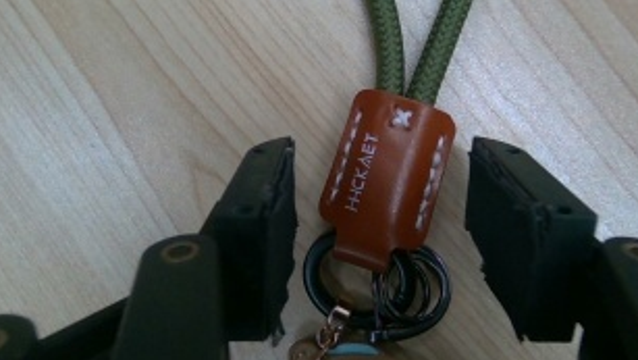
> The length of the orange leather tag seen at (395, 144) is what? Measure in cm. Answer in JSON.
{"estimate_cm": 4}
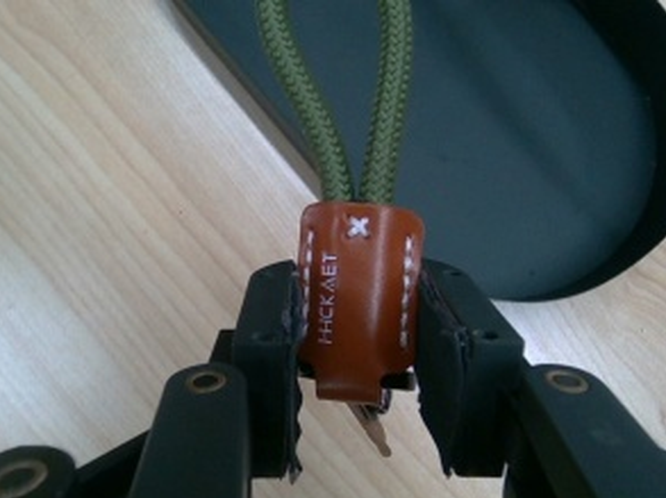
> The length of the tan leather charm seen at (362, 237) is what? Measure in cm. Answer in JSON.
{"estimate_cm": 4}
